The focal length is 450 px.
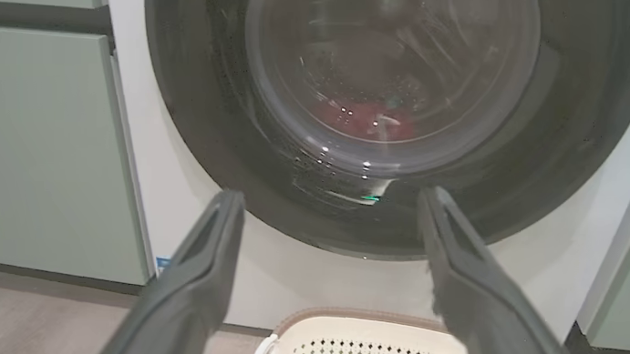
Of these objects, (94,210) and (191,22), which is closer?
(191,22)

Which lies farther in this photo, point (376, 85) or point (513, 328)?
point (376, 85)

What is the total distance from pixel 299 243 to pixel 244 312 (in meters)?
0.179

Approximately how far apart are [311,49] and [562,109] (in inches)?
10.59

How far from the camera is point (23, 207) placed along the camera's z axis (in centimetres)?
67.4

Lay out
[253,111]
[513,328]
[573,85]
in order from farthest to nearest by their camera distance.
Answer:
[253,111], [573,85], [513,328]

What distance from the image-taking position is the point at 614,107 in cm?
40.1

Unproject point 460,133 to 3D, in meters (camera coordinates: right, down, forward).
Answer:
(0.166, -0.050, 0.498)

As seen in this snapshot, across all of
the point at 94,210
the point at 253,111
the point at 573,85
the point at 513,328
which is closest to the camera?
the point at 513,328

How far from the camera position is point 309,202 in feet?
1.771

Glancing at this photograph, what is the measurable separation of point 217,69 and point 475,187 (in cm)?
30.9

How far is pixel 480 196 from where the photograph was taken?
1.594ft

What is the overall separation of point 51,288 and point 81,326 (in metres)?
0.126

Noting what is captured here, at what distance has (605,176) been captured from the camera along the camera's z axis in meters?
0.478

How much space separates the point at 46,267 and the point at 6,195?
0.138 meters

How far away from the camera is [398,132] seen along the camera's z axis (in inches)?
20.67

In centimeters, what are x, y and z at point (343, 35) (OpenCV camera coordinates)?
(3.1, -15.6, 47.9)

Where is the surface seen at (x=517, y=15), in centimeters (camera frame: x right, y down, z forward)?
(19.4, -15.5, 40.8)

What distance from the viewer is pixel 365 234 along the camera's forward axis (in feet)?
1.770

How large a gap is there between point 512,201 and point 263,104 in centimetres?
29.9

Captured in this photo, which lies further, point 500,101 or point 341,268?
point 341,268

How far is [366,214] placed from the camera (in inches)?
20.82

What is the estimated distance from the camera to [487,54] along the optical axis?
1.456 ft
